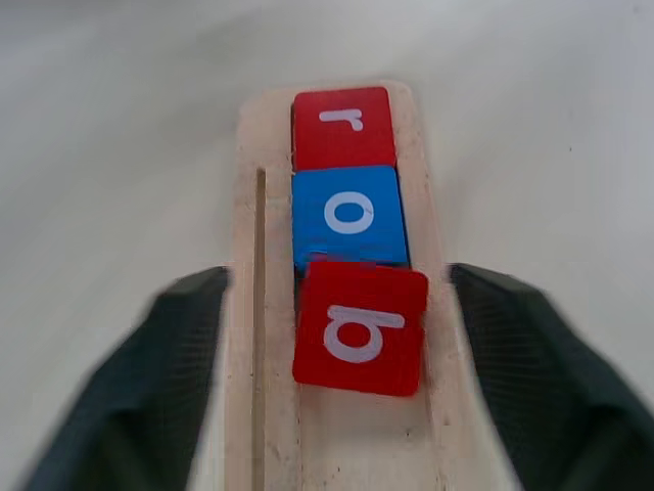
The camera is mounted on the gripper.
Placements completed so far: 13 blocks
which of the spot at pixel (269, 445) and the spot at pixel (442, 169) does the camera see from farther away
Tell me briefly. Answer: The spot at pixel (442, 169).
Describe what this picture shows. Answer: Two red lettered blocks and one blue lettered block sit in a row on a light wooden tray over a pale surface, with dark gripper fingers on either side.
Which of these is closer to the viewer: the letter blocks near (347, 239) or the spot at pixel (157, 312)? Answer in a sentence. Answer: The closer one is the spot at pixel (157, 312).
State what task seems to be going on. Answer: The gripper seems to be arranging letter blocks in a wooden tray.
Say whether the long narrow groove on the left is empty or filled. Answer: It looks empty.
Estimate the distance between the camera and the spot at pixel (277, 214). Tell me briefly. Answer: About 0.131 m from the camera.
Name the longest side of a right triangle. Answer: The hypotenuse
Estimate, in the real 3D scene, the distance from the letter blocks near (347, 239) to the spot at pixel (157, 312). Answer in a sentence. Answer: They're about 0.059 m apart.
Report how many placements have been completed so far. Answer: 13 blocks have been placed so far.
